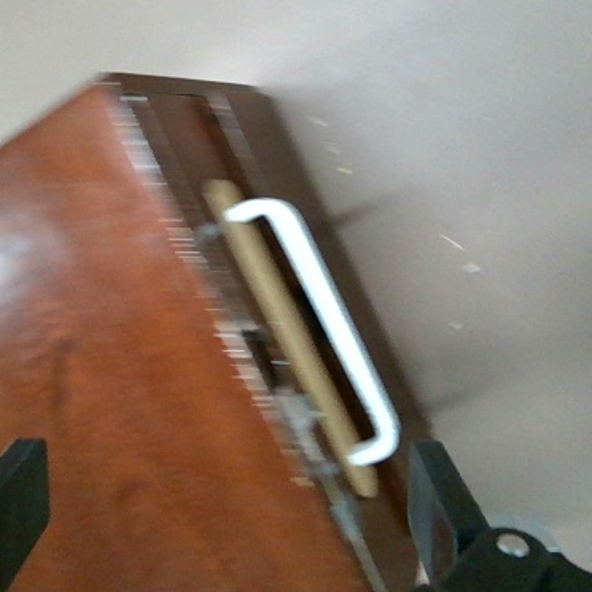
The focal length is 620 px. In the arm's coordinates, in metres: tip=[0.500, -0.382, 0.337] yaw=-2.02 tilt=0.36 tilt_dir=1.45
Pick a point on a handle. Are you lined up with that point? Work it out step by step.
Handle: pixel (280, 214)
Where the gripper would land: (403, 215)
Offset right in the image ≈ -0.048 m
Offset up in the image ≈ 0.028 m
Image right, in the arm's axes = (cos(yaw), sin(yaw)) = (cos(-2.02), sin(-2.02)) = (-0.434, -0.901)
Image up, in the arm's axes = (-sin(yaw), cos(yaw)) = (0.901, -0.434)
Move = offset right × image right + offset up × image up = -0.048 × (-0.434, -0.901) + 0.028 × (0.901, -0.434) = (0.046, 0.031) m
New position = tip + move = (0.500, -0.382) + (0.046, 0.031) = (0.546, -0.351) m
Length of the move = √(0.046² + 0.031²) = 0.055 m
Lined up (within 0.02 m)? 0.055 ≥ 0.02, so no
